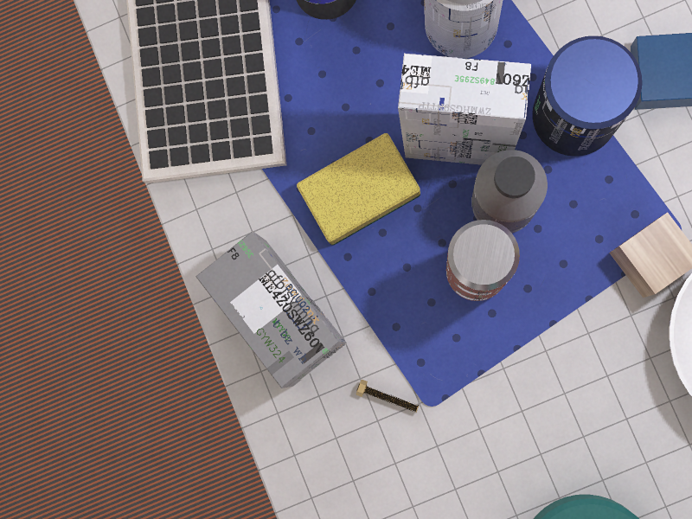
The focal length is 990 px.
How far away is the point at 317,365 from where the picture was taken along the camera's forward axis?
2.791 ft

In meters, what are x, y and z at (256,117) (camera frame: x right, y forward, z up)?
(-0.080, 0.879, 0.126)

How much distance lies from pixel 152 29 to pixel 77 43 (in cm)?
101.7

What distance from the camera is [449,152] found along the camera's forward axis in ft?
2.746

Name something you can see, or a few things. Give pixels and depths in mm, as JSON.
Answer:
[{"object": "bottle", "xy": [509, 189], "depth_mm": 744}, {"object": "can", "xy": [586, 95], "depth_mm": 760}, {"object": "box", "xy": [271, 310], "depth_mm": 809}]

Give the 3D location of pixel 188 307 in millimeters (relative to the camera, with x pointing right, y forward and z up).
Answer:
(-282, 1769, -86)

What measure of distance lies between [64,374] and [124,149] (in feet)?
1.383

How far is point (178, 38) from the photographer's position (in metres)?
0.896

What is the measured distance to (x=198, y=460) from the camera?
5.707ft

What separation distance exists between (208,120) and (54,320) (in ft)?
3.337

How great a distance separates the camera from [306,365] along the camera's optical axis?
80.2 centimetres

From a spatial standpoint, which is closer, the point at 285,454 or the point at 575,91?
the point at 575,91

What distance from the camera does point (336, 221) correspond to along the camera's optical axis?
0.851 meters

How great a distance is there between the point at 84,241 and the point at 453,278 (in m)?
1.181

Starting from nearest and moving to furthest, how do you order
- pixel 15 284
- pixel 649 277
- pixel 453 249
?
pixel 453 249 → pixel 649 277 → pixel 15 284

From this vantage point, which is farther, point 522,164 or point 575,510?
point 575,510

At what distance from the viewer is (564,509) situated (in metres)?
0.805

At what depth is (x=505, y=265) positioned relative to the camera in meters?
0.729
